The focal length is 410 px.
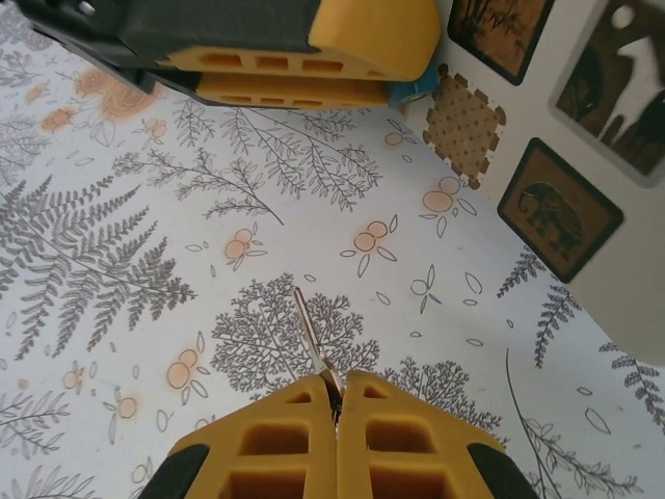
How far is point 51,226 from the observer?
0.227 meters

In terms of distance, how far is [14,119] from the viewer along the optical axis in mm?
285

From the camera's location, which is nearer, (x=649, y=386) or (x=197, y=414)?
(x=649, y=386)

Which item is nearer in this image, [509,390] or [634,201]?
[634,201]

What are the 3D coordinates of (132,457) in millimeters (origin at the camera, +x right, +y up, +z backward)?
(-78, -81, -158)

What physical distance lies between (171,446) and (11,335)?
4.27 inches

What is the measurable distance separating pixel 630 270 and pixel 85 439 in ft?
0.643

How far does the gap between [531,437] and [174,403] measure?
13.3 cm

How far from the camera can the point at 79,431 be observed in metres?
0.167

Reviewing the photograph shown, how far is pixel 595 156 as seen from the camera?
0.273 ft

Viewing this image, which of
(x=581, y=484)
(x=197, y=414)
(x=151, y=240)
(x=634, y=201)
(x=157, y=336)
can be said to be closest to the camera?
(x=634, y=201)

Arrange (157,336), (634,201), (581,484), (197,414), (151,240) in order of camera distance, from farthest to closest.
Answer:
(151,240), (157,336), (197,414), (581,484), (634,201)

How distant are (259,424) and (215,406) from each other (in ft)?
0.326

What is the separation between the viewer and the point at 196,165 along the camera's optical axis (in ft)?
0.737

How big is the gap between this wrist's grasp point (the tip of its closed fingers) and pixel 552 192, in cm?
7.1

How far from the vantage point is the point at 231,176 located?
8.49 inches

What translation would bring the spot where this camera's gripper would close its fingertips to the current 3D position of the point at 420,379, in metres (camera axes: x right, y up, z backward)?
(0.031, -0.014, -0.055)

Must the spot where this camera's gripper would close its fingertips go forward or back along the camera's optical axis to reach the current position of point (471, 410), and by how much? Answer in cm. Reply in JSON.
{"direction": "forward", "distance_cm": 4.7}

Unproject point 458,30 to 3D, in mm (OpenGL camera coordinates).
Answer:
(32, 56, -104)

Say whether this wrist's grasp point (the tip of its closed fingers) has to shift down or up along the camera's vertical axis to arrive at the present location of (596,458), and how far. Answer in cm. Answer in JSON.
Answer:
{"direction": "down", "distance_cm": 3.2}

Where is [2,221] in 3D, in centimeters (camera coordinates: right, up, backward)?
(-19.4, 1.6, -23.8)

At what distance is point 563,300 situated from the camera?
15.1cm

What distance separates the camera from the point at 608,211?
0.280 ft

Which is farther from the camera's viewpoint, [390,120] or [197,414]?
[390,120]

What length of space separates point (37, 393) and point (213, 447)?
16.5cm

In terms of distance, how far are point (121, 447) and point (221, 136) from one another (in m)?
0.160

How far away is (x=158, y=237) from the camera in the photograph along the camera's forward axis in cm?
20.7
